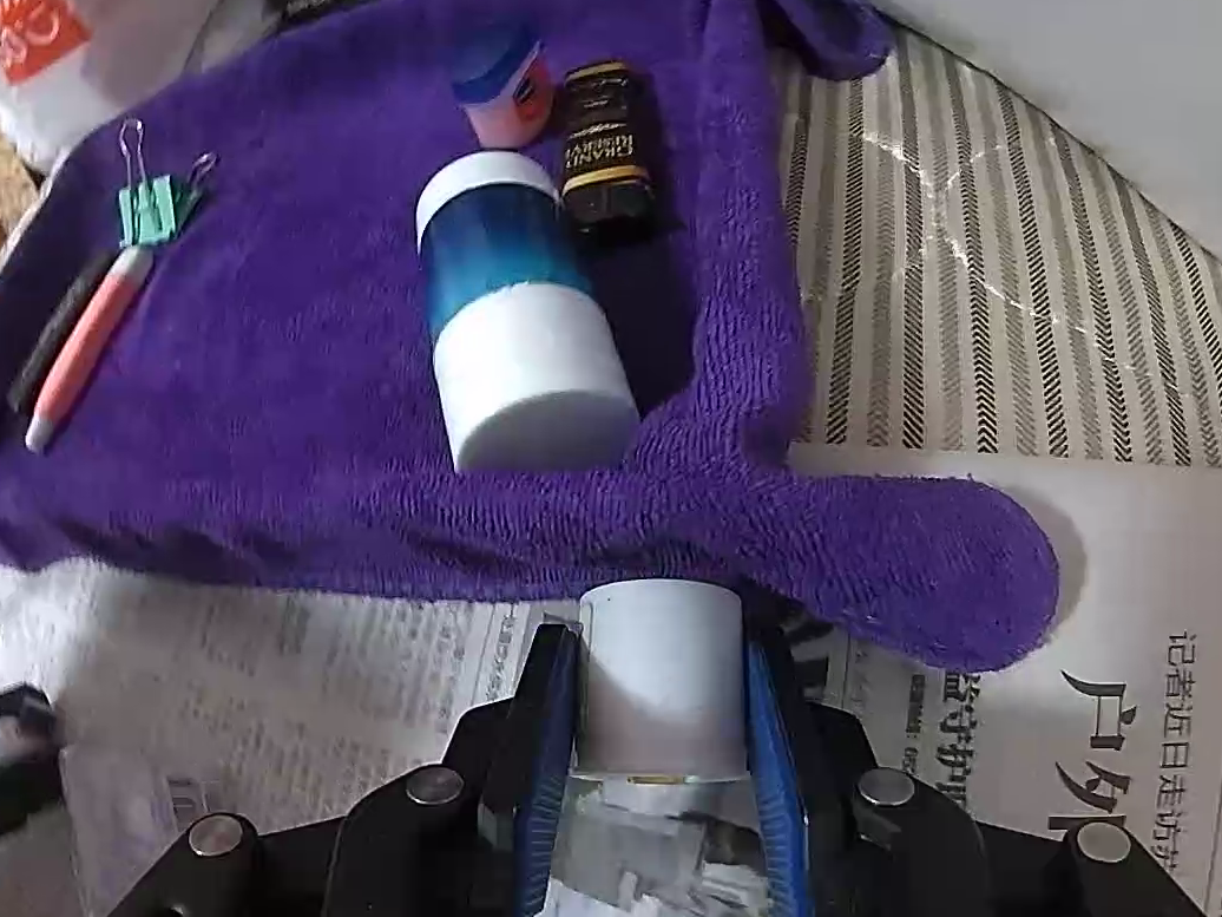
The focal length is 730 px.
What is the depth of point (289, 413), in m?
0.176
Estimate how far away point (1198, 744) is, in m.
0.098
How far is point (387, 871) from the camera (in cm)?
6.3
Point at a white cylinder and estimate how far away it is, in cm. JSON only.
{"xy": [661, 643], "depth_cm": 10.6}
